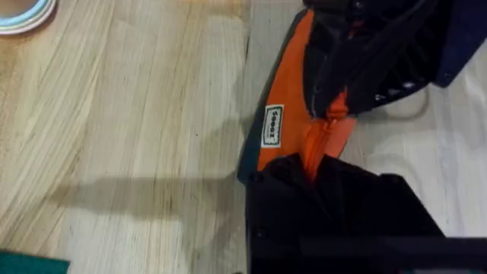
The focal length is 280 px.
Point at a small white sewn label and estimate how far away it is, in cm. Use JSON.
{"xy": [275, 109], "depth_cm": 20.6}
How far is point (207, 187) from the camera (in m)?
0.252
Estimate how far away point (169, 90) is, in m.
0.267
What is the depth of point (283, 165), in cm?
17.1
